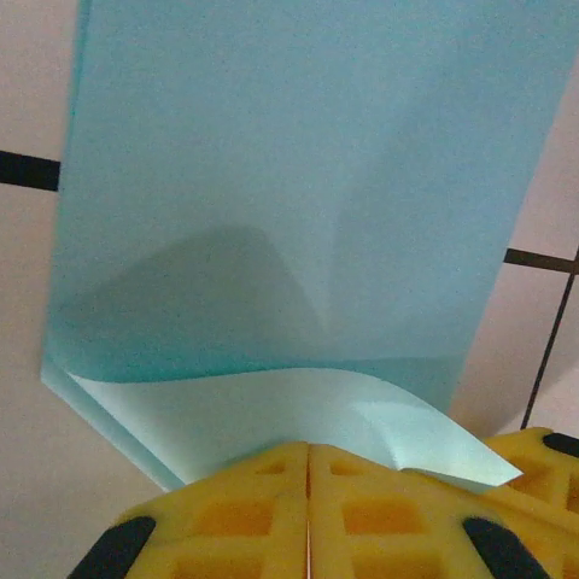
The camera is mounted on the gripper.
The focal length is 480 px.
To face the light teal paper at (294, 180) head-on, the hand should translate 0.1 inches left and 2.1 inches up.
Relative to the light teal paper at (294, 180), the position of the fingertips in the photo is lower.
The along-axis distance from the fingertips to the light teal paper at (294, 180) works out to 0.6 inches.
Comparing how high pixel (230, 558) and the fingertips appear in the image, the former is lower.
